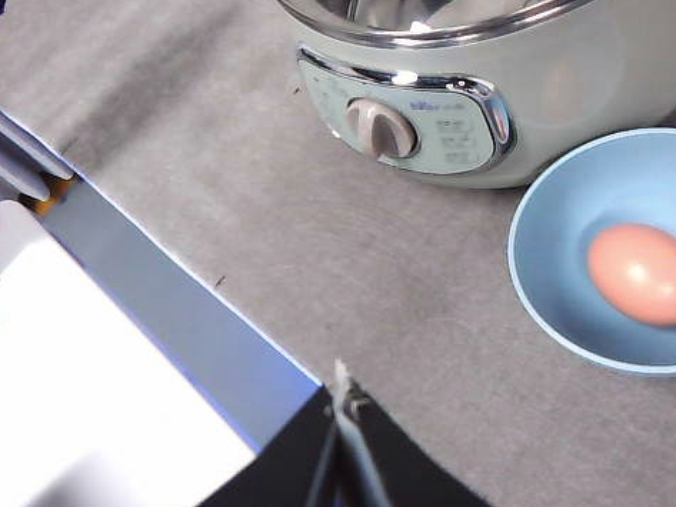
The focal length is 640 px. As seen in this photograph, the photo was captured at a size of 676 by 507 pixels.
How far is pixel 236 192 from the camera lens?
0.465 metres

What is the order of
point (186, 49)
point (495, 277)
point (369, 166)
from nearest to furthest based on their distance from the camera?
point (495, 277)
point (369, 166)
point (186, 49)

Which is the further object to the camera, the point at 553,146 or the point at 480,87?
the point at 553,146

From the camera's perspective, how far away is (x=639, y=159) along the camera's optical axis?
320 mm

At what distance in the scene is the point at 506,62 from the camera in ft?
0.921

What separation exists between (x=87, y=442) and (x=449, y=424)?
0.764 ft

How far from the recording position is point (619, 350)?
0.991ft

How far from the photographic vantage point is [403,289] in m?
0.382

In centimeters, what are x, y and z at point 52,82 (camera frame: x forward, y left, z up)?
(60.4, 26.4, 15.8)

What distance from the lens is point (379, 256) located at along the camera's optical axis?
0.399m

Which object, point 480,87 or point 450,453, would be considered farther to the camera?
point 450,453

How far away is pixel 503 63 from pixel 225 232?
0.236 m

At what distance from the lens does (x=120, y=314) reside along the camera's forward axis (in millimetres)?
449

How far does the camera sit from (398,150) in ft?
1.100

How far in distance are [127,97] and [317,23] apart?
298 millimetres

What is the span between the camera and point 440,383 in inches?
13.72

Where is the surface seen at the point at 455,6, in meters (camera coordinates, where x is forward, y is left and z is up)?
(0.432, -0.077, 0.163)

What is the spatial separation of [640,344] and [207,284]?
267 millimetres

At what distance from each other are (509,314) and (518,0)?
0.687 feet

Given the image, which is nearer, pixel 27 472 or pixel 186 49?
pixel 27 472

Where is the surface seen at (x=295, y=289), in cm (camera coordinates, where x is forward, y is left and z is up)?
(40.9, 2.7, -2.3)

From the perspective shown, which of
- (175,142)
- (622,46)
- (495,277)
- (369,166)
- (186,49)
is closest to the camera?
(622,46)
